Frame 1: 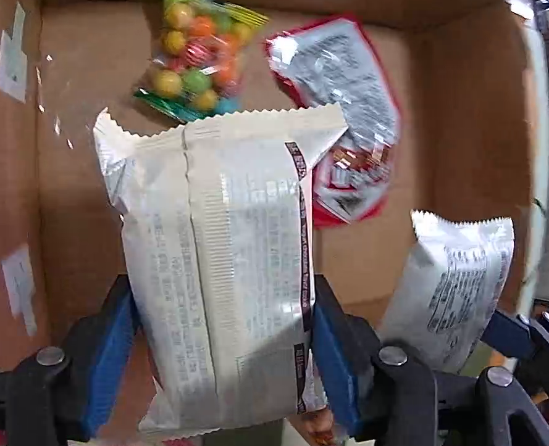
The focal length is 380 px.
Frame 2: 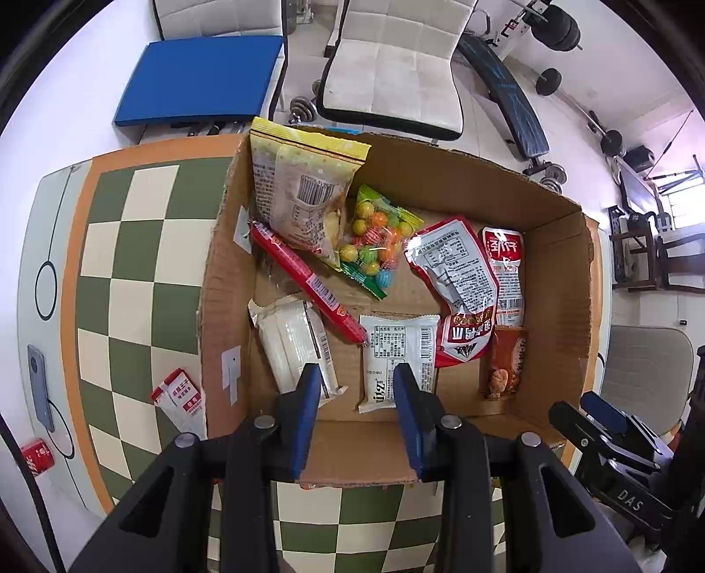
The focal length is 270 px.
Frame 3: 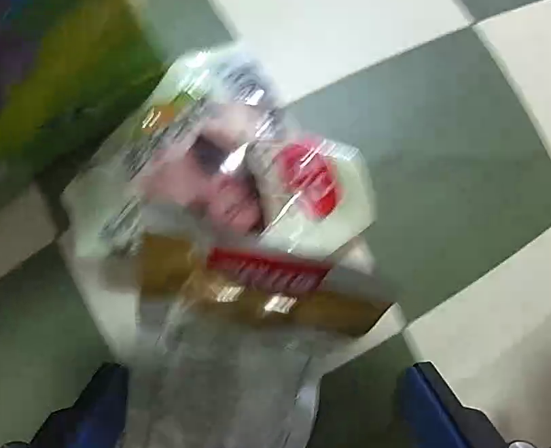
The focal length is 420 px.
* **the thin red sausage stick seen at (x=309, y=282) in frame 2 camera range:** 0.23m.
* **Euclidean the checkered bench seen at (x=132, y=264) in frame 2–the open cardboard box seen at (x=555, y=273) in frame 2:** 0.50m.
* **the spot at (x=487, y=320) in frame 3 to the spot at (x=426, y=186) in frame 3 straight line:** 0.05m.
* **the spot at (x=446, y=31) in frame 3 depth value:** 0.14m.
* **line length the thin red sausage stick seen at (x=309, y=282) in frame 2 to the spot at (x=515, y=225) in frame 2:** 0.25m.
